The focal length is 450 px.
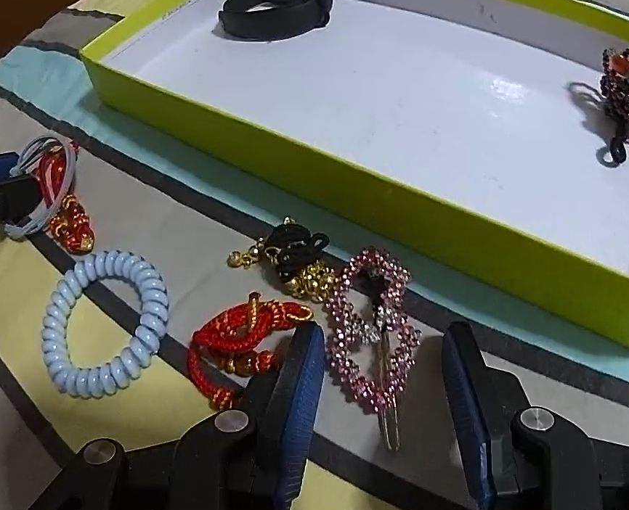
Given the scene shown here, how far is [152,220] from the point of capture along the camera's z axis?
167 mm

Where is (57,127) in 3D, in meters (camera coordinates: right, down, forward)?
(-0.148, -0.068, 0.215)

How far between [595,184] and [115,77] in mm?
209

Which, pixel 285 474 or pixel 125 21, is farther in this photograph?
pixel 125 21

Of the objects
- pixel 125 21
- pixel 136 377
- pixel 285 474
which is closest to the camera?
pixel 285 474

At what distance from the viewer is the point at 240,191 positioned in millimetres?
167

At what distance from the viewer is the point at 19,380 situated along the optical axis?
13.6cm

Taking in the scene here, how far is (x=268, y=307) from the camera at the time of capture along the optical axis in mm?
131

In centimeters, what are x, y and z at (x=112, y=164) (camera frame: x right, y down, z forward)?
(-9.5, -4.0, 19.0)

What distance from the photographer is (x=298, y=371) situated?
99 millimetres

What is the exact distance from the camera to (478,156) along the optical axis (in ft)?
0.519

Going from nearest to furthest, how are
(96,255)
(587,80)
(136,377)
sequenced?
1. (136,377)
2. (96,255)
3. (587,80)

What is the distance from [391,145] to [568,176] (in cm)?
7.0

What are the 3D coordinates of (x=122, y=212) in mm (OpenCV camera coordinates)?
(-80, -16, 172)

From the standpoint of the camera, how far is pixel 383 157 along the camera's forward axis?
0.539ft

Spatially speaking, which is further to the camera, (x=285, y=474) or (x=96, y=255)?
(x=96, y=255)

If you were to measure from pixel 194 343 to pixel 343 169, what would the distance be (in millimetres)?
71

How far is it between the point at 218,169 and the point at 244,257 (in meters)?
0.046

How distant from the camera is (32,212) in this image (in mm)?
179

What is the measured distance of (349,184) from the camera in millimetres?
131

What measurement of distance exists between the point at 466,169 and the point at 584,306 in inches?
2.73

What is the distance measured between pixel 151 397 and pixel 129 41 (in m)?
0.189

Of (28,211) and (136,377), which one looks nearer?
(136,377)
